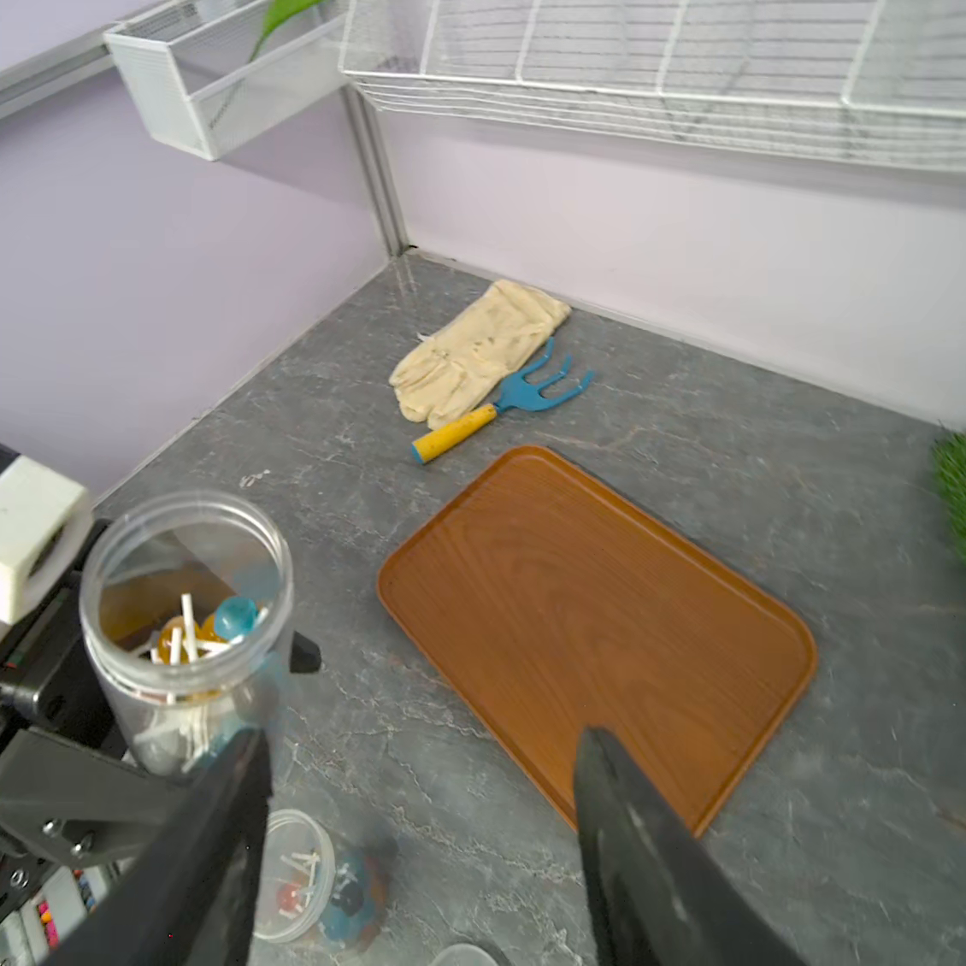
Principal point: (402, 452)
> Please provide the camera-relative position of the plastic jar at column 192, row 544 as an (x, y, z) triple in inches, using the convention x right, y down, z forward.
-2.6, 1.2, 6.8
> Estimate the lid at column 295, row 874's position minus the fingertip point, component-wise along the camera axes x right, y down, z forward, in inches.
-2.6, 6.7, 8.5
